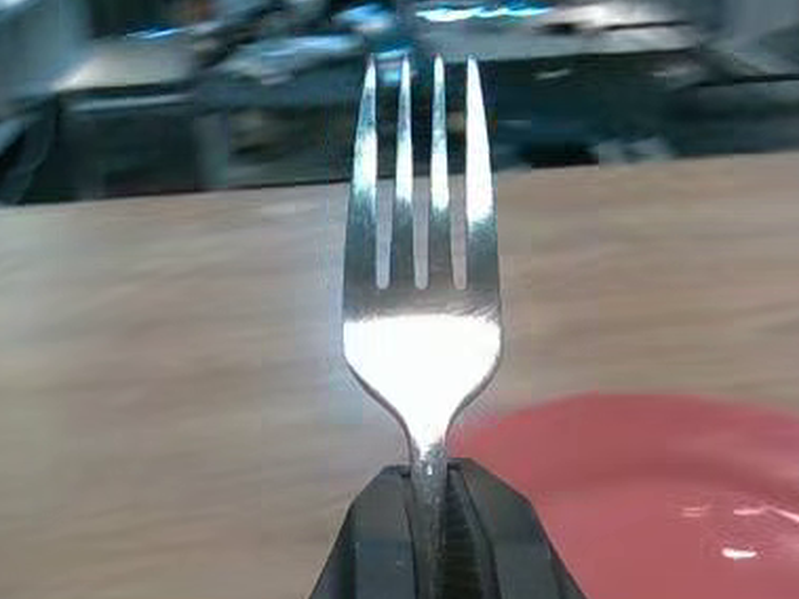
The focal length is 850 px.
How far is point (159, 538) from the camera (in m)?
0.291
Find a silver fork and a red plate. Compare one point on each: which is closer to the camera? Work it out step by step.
Silver fork: at (420, 338), depth ≈ 12.5 cm
Red plate: at (795, 581), depth ≈ 25.2 cm
Depths: 12.5 < 25.2
Closer: silver fork
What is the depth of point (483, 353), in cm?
12.1
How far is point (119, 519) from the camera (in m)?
0.301
